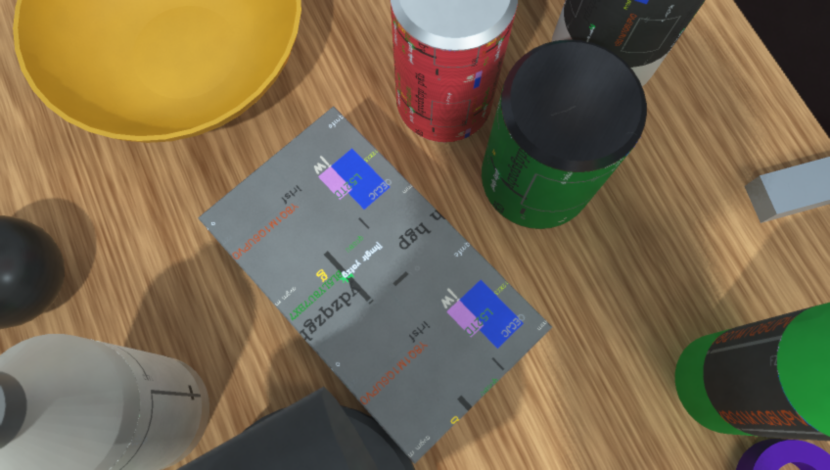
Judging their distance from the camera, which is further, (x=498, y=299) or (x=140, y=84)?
(x=140, y=84)

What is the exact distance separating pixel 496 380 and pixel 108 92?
0.318 m

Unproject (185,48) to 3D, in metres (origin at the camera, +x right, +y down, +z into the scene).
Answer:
(-0.161, -0.131, 0.449)

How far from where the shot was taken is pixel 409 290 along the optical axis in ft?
1.131

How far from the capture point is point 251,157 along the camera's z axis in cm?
43.1

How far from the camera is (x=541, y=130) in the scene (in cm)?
31.6

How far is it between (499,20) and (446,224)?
11.0 cm

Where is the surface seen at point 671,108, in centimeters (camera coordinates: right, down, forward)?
(17.7, -8.7, 44.1)

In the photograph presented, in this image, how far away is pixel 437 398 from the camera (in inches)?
12.98

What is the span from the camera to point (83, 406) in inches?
10.15

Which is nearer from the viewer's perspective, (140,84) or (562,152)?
(562,152)

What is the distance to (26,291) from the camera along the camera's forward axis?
0.358m

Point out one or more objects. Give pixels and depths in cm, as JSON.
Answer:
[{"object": "can", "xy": [560, 131], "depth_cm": 31.6}]

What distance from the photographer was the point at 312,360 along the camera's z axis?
0.395 meters

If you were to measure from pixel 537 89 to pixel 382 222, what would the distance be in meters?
0.109

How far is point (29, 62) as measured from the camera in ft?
1.299

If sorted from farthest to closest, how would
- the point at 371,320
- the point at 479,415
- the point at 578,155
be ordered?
the point at 479,415
the point at 371,320
the point at 578,155

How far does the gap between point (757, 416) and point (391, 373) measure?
18.0 centimetres
